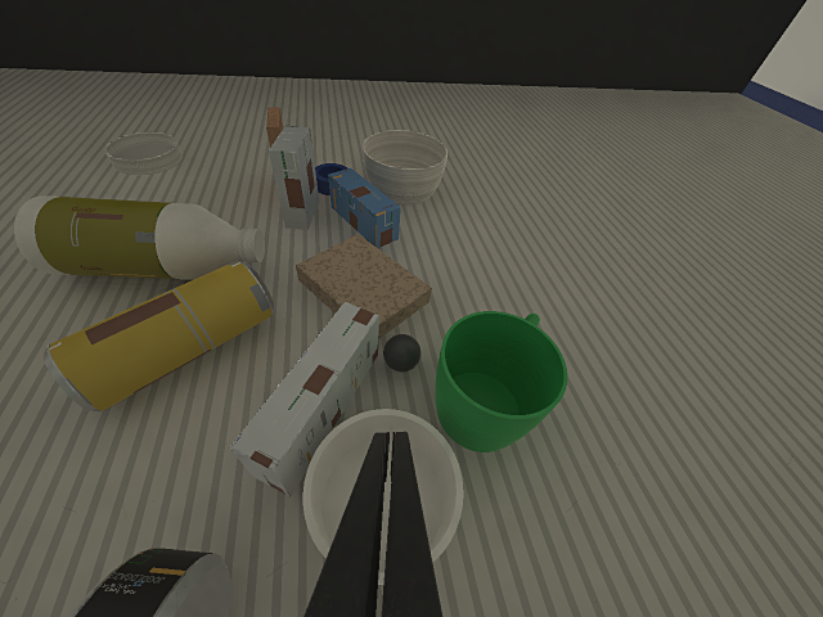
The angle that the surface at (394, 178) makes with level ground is 86°.
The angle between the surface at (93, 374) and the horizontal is 51°.
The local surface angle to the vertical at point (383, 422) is 2°.
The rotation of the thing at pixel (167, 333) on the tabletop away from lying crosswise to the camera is 45°.
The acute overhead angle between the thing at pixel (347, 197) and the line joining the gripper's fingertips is 53°.
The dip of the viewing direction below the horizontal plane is 48°.
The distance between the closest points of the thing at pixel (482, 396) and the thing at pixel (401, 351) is 2 cm.
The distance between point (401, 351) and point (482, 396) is 7 cm.
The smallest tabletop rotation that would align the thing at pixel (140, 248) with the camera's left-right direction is 2°.
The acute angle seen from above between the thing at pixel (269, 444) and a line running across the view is 66°.
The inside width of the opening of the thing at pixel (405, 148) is 10 cm.
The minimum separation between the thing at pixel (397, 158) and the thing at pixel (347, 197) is 2 cm.
